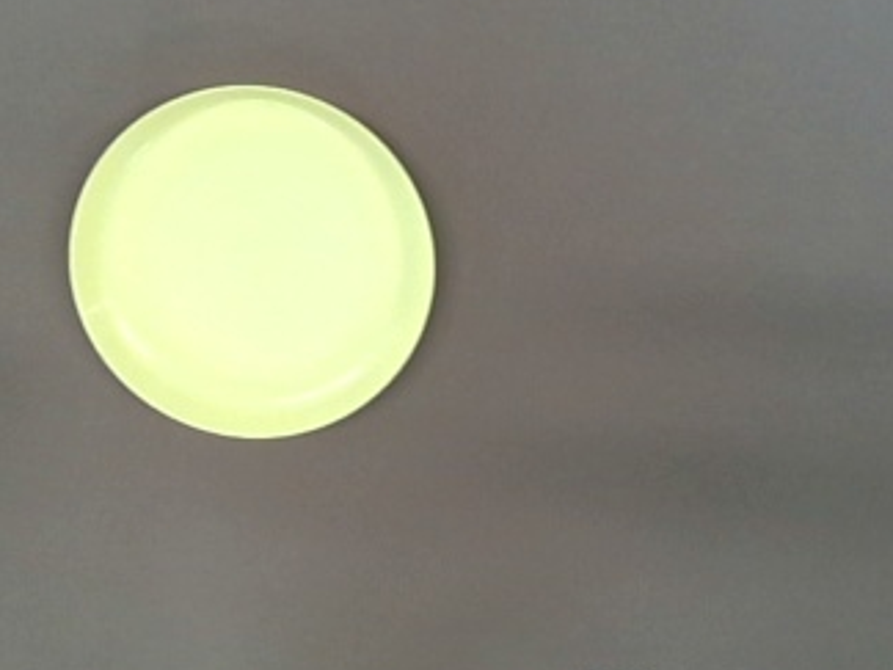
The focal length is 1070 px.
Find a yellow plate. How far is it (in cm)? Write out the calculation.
Position in the image: (252, 238)
Endpoints: (70, 261), (434, 261)
Size in the image = 434 - 70 = 364 px
Physical size ≈ 18.7 cm
Distance = focal length · physical size / size in the image = 1070 · 18.7 / 364 = 55.0 cm
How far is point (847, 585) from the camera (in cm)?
60.3
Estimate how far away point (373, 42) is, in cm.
52.7
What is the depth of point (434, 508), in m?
0.598
